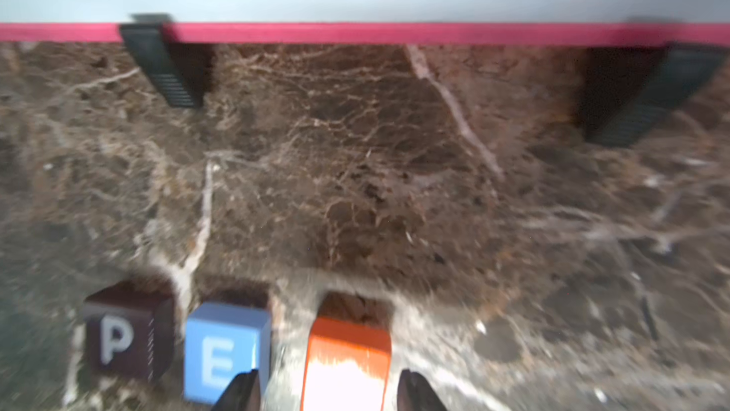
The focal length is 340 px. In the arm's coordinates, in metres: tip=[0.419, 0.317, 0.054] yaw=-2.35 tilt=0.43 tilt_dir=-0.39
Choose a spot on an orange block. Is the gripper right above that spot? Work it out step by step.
Orange block: pixel (348, 349)
Spot straight below the gripper: (338, 346)
Offset right in the image ≈ 0.004 m
Offset up in the image ≈ -0.001 m
Image right, in the arm's axes = (cos(yaw), sin(yaw)) = (cos(-2.35), sin(-2.35)) = (-0.703, -0.711)
Image up, in the arm's axes = (-sin(yaw), cos(yaw)) = (0.711, -0.703)
Move = offset right × image right + offset up × image up = 0.004 × (-0.703, -0.711) + (-0.001) × (0.711, -0.703) = (-0.004, -0.002) m
Target = tip + move = (0.419, 0.317) + (-0.004, -0.002) = (0.415, 0.315) m
Distance to move = √((-0.004)² + (-0.002)²) = 0.004 m
Lined up (within 0.02 m)? 0.004 < 0.02, so yes
